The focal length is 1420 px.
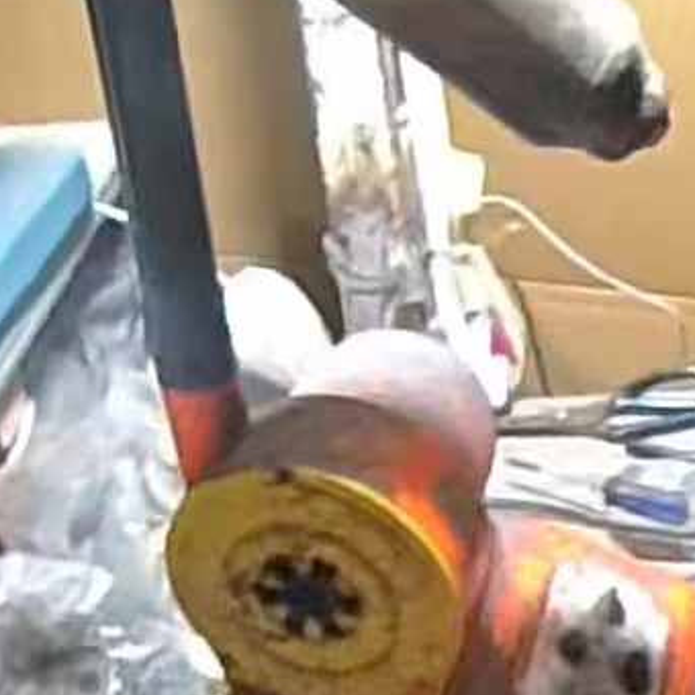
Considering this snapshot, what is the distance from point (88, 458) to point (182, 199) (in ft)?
1.019

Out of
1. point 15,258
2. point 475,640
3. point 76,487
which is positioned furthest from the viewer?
point 76,487

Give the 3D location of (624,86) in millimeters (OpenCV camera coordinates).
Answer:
(102, -96, 515)

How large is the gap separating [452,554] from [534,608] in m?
0.125

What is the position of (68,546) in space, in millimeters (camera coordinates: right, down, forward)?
(-153, 109, 797)

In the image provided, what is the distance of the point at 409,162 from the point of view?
2.959ft

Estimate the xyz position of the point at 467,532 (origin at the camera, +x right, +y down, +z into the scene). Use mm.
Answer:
(51, 78, 602)

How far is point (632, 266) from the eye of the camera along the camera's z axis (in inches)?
39.18

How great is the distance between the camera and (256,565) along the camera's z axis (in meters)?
0.609

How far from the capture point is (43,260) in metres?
0.771

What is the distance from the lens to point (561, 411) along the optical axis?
953 mm

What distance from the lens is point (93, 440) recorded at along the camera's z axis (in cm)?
83.5

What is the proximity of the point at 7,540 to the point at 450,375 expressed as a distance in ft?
0.969

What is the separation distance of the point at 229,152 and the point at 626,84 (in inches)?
19.88

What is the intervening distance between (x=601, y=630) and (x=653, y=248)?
0.377 metres

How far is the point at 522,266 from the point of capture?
999 mm

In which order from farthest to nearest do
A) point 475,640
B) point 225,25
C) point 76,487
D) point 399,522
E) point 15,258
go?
point 225,25
point 76,487
point 15,258
point 475,640
point 399,522

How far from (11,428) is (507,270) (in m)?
0.367

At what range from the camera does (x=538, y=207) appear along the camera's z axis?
0.951 m

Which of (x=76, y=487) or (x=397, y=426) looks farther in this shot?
(x=76, y=487)

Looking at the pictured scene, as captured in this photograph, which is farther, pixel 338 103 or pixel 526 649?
pixel 338 103

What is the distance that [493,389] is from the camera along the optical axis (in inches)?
37.10
